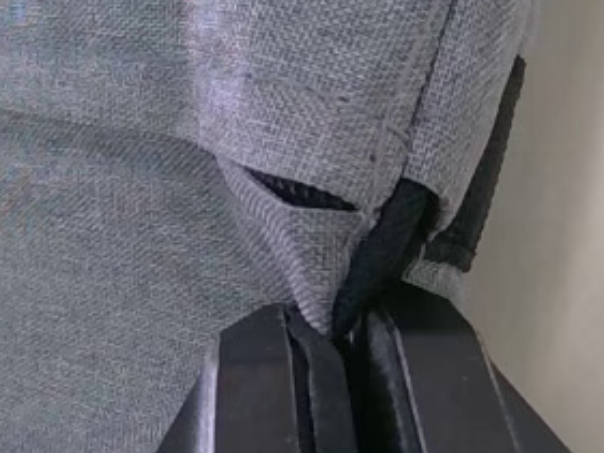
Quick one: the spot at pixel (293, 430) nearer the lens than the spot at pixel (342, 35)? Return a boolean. true
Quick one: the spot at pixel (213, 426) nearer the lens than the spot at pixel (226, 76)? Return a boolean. true
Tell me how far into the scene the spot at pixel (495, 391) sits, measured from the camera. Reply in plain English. The spot at pixel (495, 391) lies at roughly 7.2 cm from the camera.
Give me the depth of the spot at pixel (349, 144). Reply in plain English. The spot at pixel (349, 144) lies at roughly 8.8 cm from the camera.
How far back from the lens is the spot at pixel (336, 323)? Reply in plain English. Seen from the camera, the spot at pixel (336, 323) lies at a depth of 8.5 cm.
